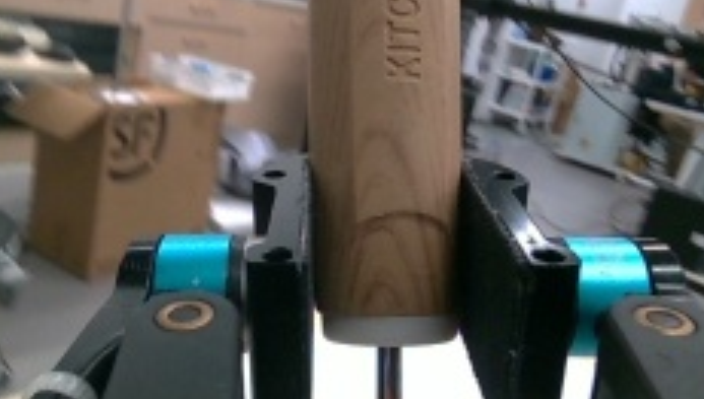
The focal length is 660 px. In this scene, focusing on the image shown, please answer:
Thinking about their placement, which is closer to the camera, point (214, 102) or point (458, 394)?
point (458, 394)

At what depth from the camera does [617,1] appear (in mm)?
5411

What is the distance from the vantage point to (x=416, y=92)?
0.086 m

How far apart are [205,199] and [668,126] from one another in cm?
396.8

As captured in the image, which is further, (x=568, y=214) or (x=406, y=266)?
(x=568, y=214)

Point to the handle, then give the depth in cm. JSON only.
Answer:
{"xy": [385, 65], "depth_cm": 8.6}

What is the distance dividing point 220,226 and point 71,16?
1027mm

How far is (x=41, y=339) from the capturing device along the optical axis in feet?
5.111

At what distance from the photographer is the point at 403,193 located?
0.280ft

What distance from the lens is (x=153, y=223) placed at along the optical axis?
201.2cm

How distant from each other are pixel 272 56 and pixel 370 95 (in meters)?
3.294

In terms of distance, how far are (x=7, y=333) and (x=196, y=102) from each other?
849mm

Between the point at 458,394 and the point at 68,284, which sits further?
the point at 68,284

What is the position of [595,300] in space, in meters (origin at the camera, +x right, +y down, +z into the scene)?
(0.027, 0.011, 0.074)

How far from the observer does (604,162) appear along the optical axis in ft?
16.866

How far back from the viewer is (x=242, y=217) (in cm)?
247.6

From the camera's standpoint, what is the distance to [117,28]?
2.557 m

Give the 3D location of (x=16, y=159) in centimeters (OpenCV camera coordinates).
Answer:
(-134.0, -15.8, 257.0)
